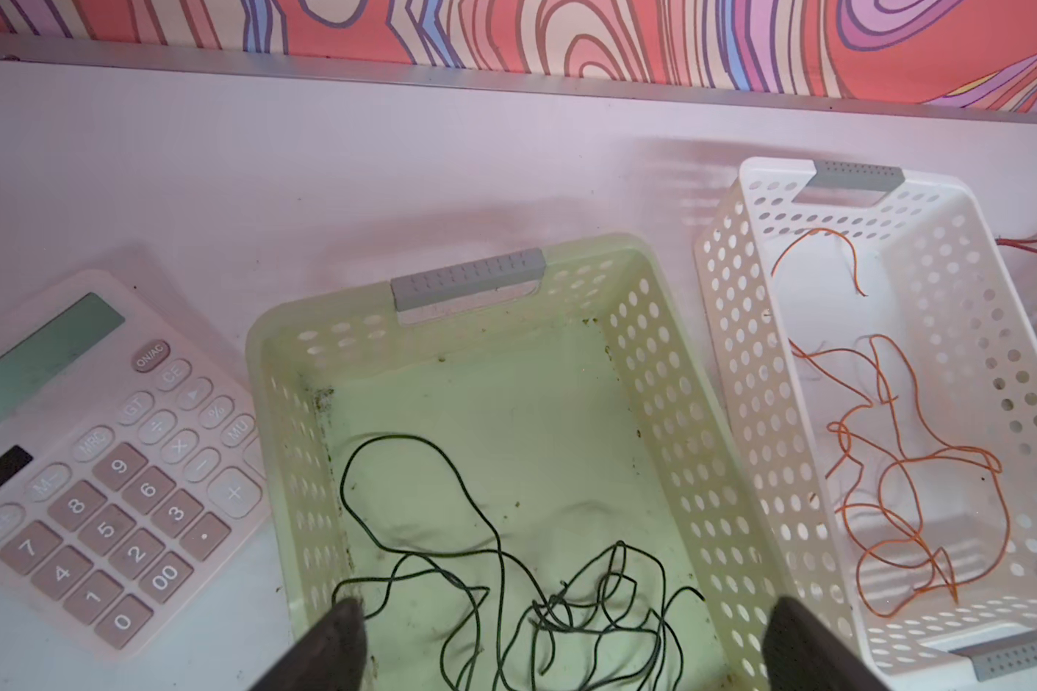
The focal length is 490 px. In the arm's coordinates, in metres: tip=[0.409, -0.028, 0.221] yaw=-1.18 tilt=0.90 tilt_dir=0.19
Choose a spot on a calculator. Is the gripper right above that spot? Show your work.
Calculator: pixel (69, 447)
Spot straight below the gripper: (472, 599)
Offset right in the image ≈ -0.197 m
Offset up in the image ≈ 0.064 m
Image right, in the arm's axes = (cos(yaw), sin(yaw)) = (cos(-1.18), sin(-1.18)) = (0.381, -0.925)
Image up, in the arm's axes = (-sin(yaw), cos(yaw)) = (0.925, 0.381)
Move = offset right · image right + offset up · image up = -0.197 · (0.381, -0.925) + 0.064 · (0.925, 0.381) = (-0.016, 0.207) m
Goal = tip + move = (0.409, -0.028) + (-0.016, 0.207) = (0.393, 0.179) m
Length of the move = √((-0.016)² + 0.207²) = 0.208 m
Lined up (within 0.02 m)? 0.208 ≥ 0.02, so no
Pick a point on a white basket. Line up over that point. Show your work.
White basket: pixel (941, 300)
Spot straight below the gripper: (472, 599)
Offset right in the image ≈ 0.355 m
Offset up in the image ≈ 0.199 m
Image right, in the arm's axes = (cos(yaw), sin(yaw)) = (cos(-1.18), sin(-1.18)) = (0.381, -0.925)
Image up, in the arm's axes = (-sin(yaw), cos(yaw)) = (0.925, 0.381)
Move = offset right · image right + offset up · image up = 0.355 · (0.381, -0.925) + 0.199 · (0.925, 0.381) = (0.319, -0.253) m
Goal = tip + move = (0.409, -0.028) + (0.319, -0.253) = (0.728, -0.281) m
Length of the move = √(0.319² + (-0.253)²) = 0.407 m
Lined up before the move (within 0.02 m)? 0.407 ≥ 0.02, so no
